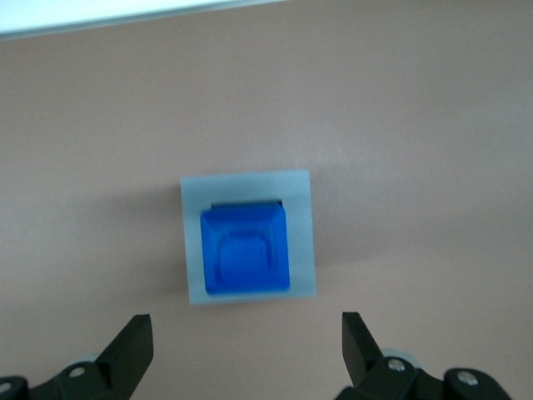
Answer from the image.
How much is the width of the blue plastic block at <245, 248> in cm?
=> 4.6 cm
